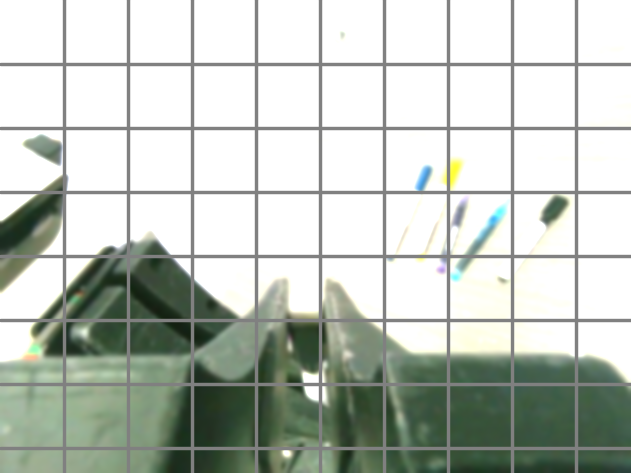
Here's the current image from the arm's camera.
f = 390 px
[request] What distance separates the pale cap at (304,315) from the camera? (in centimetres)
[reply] 12.6 centimeters
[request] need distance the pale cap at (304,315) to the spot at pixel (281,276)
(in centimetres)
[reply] 52.2 centimeters
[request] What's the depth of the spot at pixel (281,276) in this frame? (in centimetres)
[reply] 64.5 centimeters
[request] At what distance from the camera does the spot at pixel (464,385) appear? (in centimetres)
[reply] 3.2 centimeters
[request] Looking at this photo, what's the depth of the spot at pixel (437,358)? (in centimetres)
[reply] 3.4 centimeters
